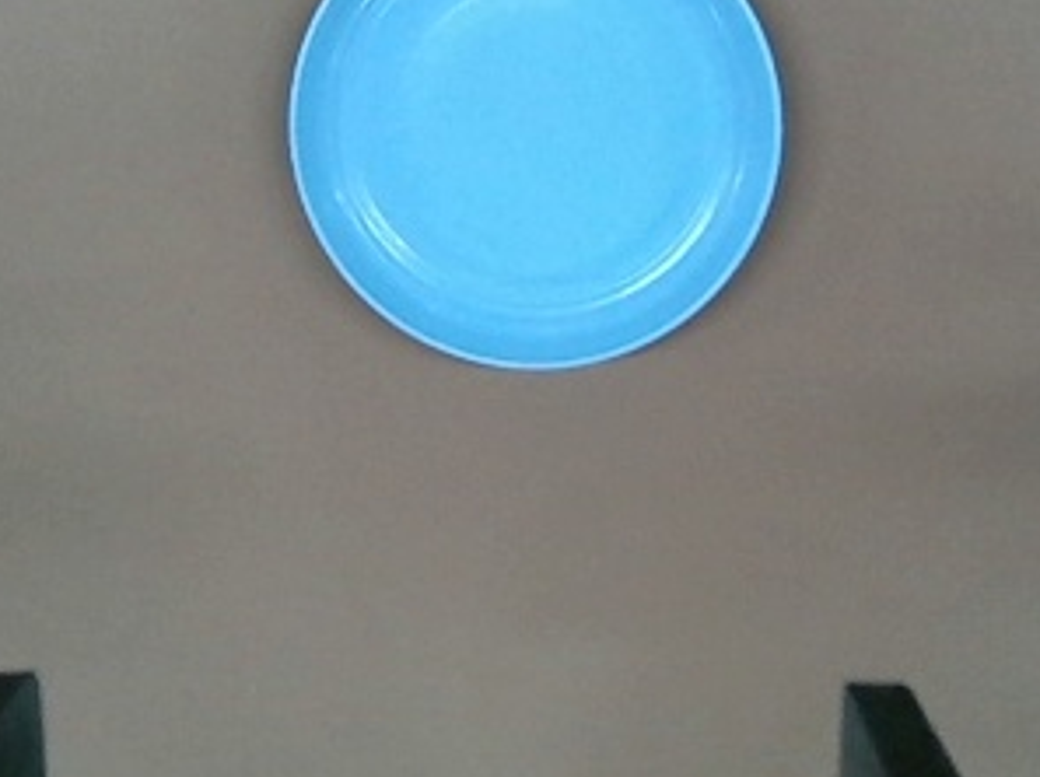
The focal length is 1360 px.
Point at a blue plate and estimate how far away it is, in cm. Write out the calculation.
Pixel: (541, 110)
Endpoints: (292, 124), (779, 124)
Size in pixels = 779 − 292 = 487 px
Physical size ≈ 20.1 cm
Depth = focal length × physical size ÷ size in pixels = 1360 × 20.1 ÷ 487 = 56.1 cm
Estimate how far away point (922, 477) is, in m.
0.60
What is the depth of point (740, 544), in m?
0.61
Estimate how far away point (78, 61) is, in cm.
57.8
